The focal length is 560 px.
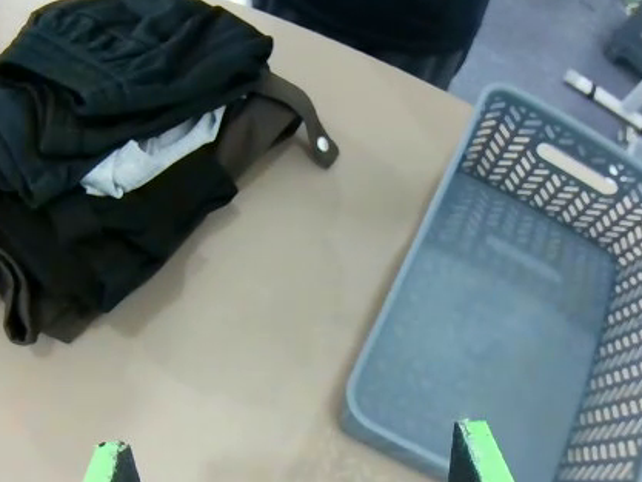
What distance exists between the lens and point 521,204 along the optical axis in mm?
540

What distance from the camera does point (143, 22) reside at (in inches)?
15.48

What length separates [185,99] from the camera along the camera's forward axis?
0.373 m

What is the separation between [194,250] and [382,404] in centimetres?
20.8

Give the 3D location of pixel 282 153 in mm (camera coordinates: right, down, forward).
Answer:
(-37, -85, 534)

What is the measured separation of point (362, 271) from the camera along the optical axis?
0.493 m

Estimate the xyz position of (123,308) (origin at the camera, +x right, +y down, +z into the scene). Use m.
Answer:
(-0.168, 0.055, 0.453)

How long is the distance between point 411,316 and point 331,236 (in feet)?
0.332

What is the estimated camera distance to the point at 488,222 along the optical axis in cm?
52.6

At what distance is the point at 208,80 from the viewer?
0.388 metres

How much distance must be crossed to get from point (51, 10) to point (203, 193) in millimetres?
197

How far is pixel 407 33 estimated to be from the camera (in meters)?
0.706

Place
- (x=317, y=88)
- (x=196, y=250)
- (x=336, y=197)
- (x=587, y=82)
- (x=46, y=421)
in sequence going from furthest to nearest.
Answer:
1. (x=587, y=82)
2. (x=317, y=88)
3. (x=336, y=197)
4. (x=196, y=250)
5. (x=46, y=421)

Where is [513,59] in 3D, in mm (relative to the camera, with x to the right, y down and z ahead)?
(689, -668, 1878)

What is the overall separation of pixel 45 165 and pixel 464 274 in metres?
0.361

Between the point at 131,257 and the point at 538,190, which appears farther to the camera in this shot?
the point at 538,190

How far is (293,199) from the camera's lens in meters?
0.515

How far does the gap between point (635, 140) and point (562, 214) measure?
1439 millimetres

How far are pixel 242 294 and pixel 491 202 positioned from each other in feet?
0.848

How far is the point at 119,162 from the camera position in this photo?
0.358m

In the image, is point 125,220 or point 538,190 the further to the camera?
point 538,190

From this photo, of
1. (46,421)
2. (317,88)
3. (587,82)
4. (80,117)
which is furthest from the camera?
(587,82)

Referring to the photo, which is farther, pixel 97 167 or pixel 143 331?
pixel 143 331
